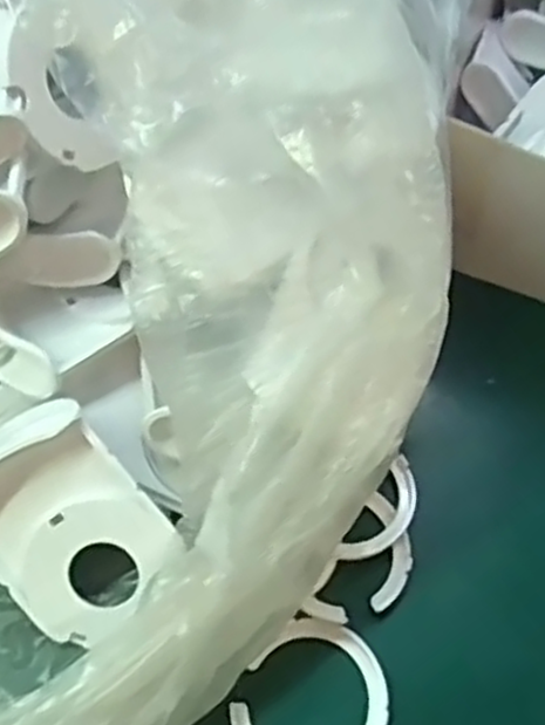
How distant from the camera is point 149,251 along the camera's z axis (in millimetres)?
263

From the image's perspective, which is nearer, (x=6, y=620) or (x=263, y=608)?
(x=263, y=608)

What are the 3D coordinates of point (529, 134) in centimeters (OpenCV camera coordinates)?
(10.2, -9.1, 33.1)

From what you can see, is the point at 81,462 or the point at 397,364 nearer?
the point at 397,364

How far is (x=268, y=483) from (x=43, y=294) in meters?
0.12

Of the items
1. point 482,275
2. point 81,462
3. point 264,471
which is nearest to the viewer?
point 264,471

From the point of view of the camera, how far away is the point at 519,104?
34.1cm

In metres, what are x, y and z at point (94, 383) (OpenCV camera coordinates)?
(-0.061, 0.007, 0.300)

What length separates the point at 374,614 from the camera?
0.992ft

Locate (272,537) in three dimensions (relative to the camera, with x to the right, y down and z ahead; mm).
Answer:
(0, 49, 246)

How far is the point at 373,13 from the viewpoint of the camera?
25.0 cm

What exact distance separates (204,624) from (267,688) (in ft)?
0.24

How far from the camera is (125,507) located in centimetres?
28.5

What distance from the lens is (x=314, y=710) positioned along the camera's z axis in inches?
11.48

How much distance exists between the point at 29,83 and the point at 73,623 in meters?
0.18

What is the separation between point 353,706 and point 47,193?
0.672 ft

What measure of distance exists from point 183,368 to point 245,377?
0.063 feet

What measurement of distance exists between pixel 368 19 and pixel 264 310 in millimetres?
94

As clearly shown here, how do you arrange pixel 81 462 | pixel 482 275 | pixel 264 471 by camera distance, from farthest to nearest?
1. pixel 482 275
2. pixel 81 462
3. pixel 264 471

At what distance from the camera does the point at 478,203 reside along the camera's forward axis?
325 millimetres

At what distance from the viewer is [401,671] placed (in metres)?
0.29

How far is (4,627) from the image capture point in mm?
303

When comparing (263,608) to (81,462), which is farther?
(81,462)
